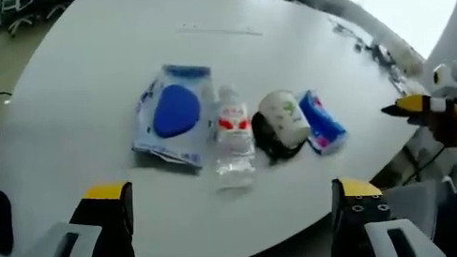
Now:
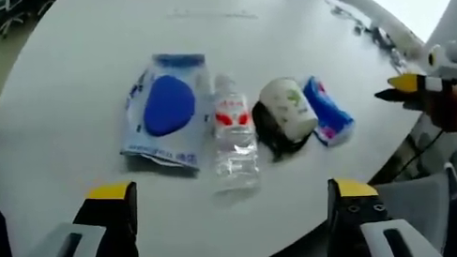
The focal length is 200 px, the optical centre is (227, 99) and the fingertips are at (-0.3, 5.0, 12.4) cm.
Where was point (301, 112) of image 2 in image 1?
[296, 120]
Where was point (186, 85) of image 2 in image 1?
[193, 94]
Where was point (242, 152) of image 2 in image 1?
[240, 153]
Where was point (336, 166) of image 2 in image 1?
[329, 173]
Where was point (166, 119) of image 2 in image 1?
[174, 123]
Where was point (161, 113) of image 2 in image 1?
[169, 118]
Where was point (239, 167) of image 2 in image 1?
[238, 167]
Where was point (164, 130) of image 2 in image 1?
[172, 132]
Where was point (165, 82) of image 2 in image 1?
[174, 90]
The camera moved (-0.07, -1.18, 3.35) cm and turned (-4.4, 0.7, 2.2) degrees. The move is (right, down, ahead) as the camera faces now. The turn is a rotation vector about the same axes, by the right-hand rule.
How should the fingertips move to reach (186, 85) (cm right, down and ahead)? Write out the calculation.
Match in image 1: (193, 94)
Lens distortion: small
Corrected for the turn = (193, 94) rotated by (4.4, -0.7, -2.2) degrees = (190, 80)
Disparity in y = 80 - 85 = -5 px, too small to triangulate
Depth by eye ≈ 32.5 cm
Right of the camera ≈ -6.8 cm
Down from the camera ≈ -2.2 cm
From the fingertips = (right, down, depth) - fingertips = (-6.8, -2.2, 32.5) - (-0.3, 5.0, 12.4) = (-6.5, -7.2, 20.1) cm
If I closed now, would that point be between the fingertips? no
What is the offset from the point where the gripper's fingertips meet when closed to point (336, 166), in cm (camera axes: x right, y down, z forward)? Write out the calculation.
Match in image 1: (329, 173)
Lens distortion: significant, but it mostly cancels in the depth
Corrected for the turn = (329, 173) rotated by (4.4, -0.7, -2.2) degrees = (326, 152)
Disparity in y = 152 - 166 = -14 px
Pixels from centre = 152 - 99 = 53 px
Depth = (focal length × move down - pixels from centre × move ahead) / disparity = (200 × (-1.18) - 53 × 3.35) / (-14) = (-236 - 177.55) / (-14) = -413.55 / (-14) = 29.5 cm
Right of the camera ≈ 18.9 cm
Down from the camera ≈ 11.7 cm
From the fingertips = (right, down, depth) - fingertips = (18.9, 11.7, 29.5) - (-0.3, 5.0, 12.4) = (19.2, 6.7, 17.1) cm
If I closed now, would that point be between the fingertips? no
